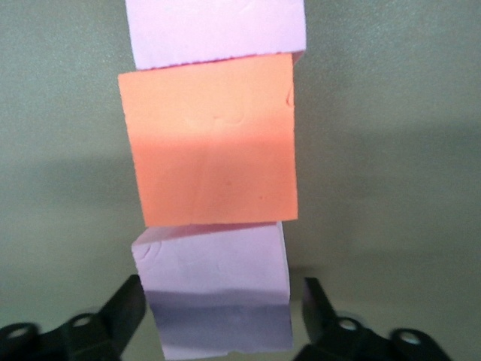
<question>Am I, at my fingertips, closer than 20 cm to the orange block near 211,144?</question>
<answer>yes</answer>
